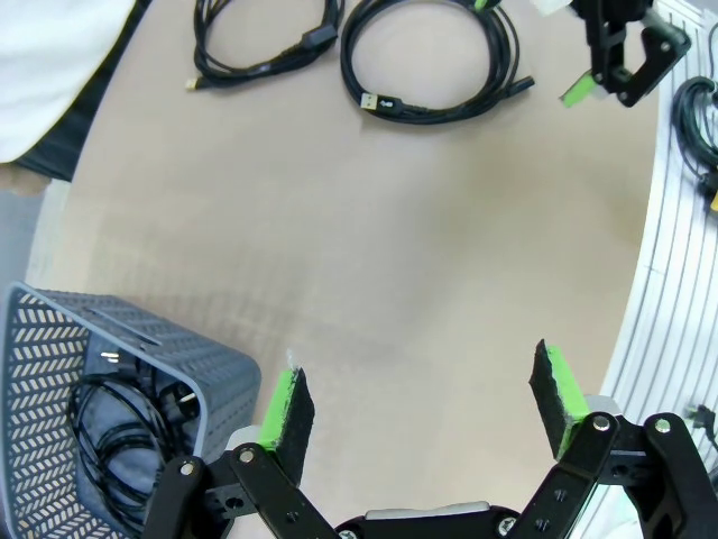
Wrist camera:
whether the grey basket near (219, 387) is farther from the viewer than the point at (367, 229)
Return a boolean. False
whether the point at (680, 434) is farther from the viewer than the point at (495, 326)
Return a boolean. False
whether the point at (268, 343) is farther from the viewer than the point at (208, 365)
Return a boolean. True
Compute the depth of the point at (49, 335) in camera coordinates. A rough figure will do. About 31cm from the camera.
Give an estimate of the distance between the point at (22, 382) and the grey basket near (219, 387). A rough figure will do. That's roughly 22cm.
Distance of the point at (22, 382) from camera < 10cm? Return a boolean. False
